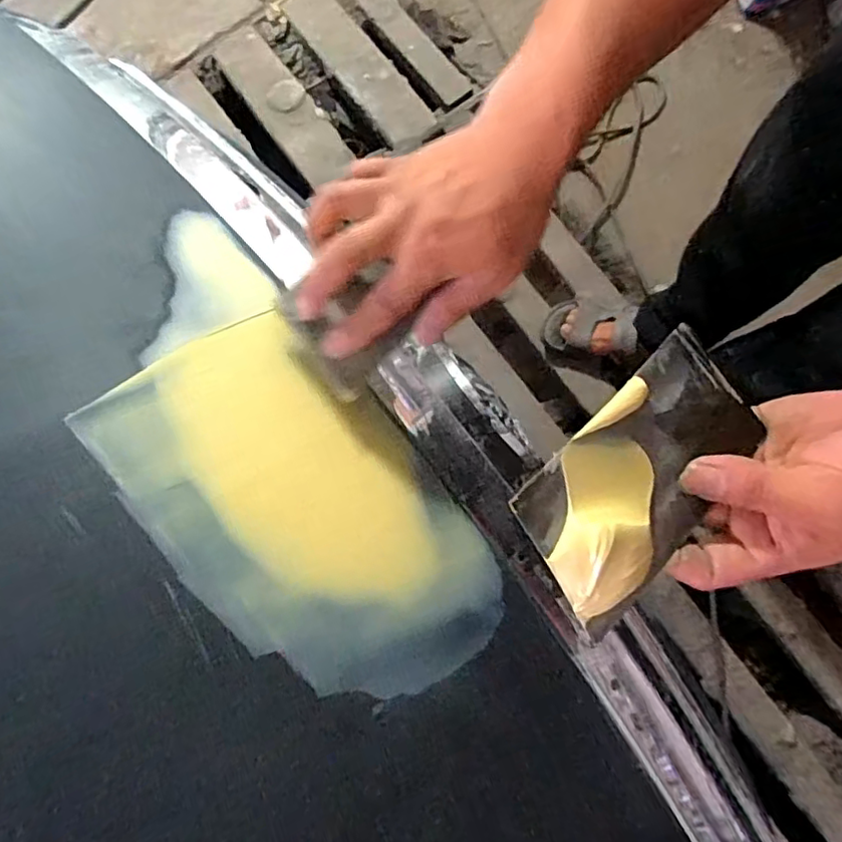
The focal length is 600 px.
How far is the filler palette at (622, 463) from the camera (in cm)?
27.8
